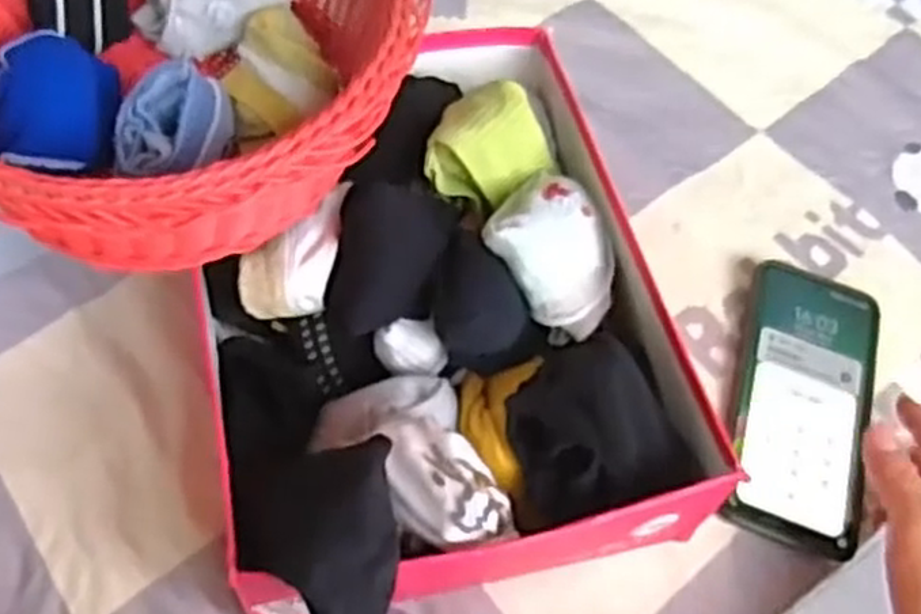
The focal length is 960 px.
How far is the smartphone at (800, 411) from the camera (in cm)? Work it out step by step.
Opposite edges: (813, 273), (787, 543)
Real size across the view ≈ 16.2 cm
Apparent size = sqrt((813 - 787)^2 + (543 - 273)^2) = 271 px
Distance from the camera = focal length * real size / apparent size = 960 * 16.2 / 271 = 57.4 cm
